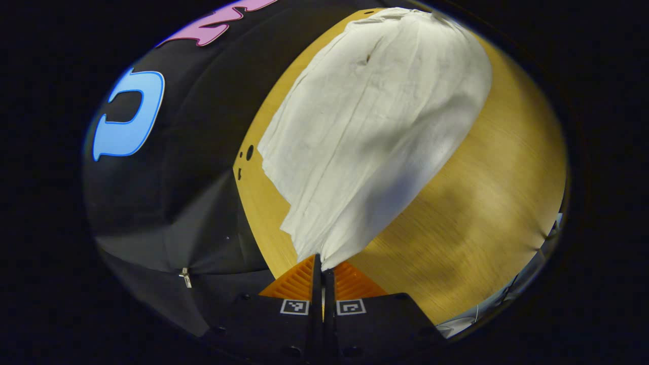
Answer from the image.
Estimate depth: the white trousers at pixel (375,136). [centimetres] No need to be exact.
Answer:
17
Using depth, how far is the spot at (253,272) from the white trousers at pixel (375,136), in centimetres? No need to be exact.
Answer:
72
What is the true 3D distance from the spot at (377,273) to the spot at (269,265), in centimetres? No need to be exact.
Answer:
24
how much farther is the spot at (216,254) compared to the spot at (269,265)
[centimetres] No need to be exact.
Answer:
21
